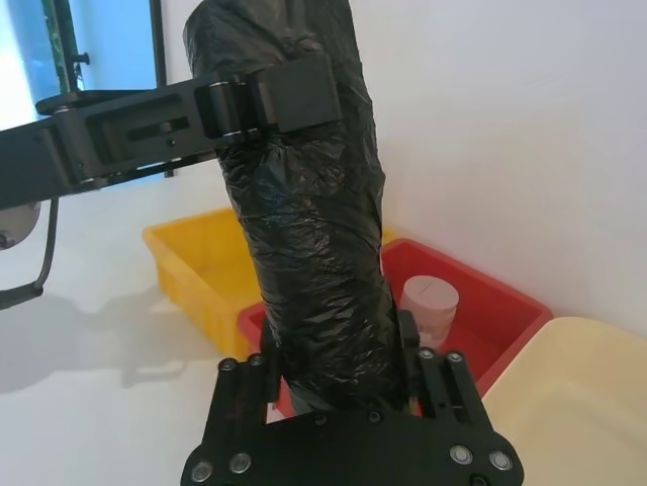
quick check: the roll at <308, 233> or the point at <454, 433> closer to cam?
The point at <454, 433>.
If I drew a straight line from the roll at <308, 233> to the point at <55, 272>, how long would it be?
0.437 metres.
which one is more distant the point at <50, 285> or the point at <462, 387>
The point at <50, 285>.
